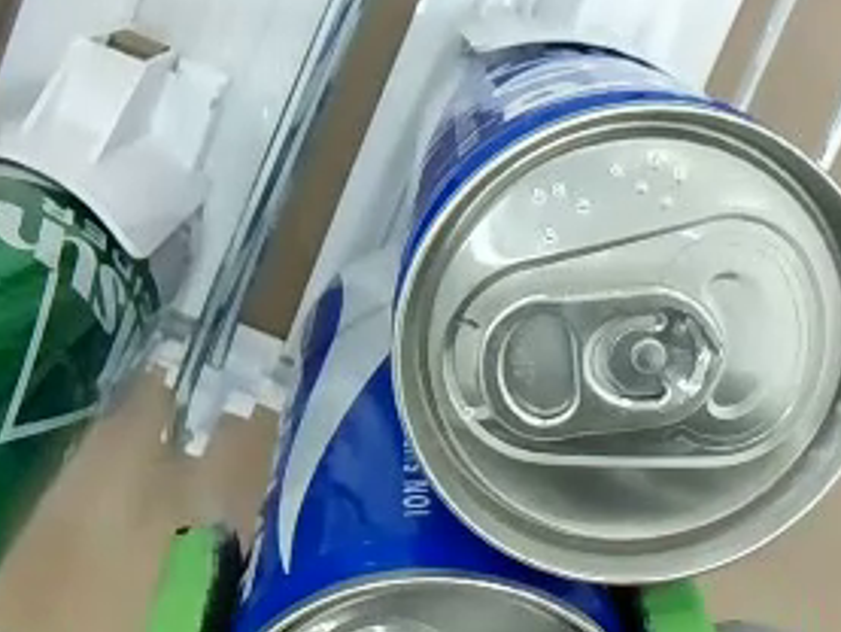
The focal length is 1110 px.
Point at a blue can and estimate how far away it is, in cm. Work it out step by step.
Location: (648, 326)
Opposite edges: (599, 581), (684, 87)
Size in pixels = √((684 − 599)² + (581 − 87)²) = 501 px
Physical size ≈ 5.2 cm
Depth = focal length × physical size / size in pixels = 1110 × 5.2 / 501 = 11.5 cm
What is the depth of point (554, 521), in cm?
11.3
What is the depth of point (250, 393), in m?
0.251
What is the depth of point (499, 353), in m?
0.108
